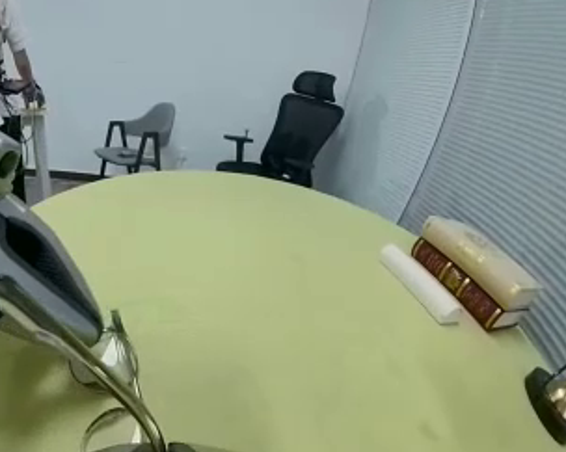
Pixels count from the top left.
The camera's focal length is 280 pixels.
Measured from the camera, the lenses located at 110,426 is twelve centimetres away.
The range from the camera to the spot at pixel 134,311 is twenty-two centimetres.
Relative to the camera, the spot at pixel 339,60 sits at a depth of two hundred thirteen centimetres.
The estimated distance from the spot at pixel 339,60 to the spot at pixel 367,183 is one hundred six centimetres.
